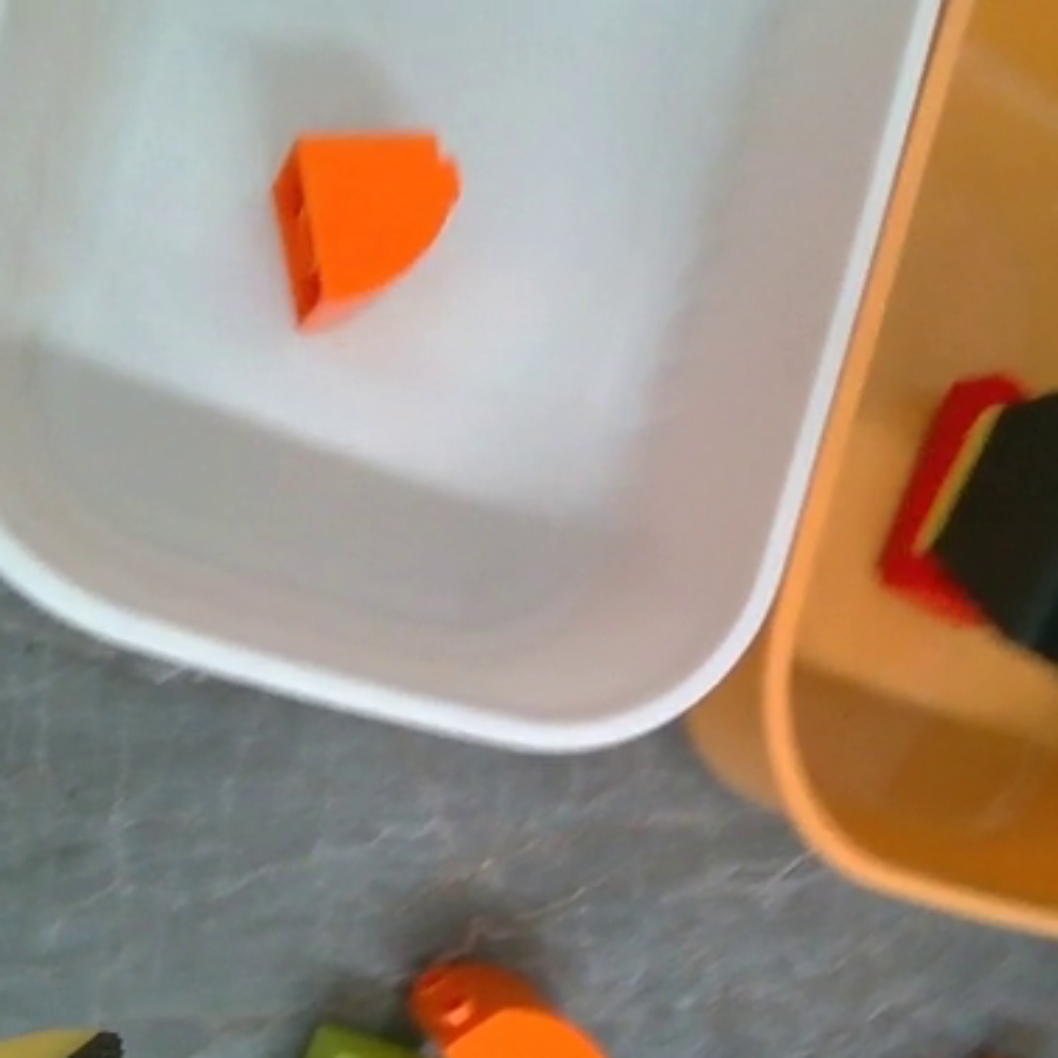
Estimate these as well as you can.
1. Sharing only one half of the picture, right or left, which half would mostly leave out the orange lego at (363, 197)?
Right
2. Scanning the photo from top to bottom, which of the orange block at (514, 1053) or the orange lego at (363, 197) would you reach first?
The orange lego
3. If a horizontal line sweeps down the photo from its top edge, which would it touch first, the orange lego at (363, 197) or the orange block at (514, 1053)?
The orange lego
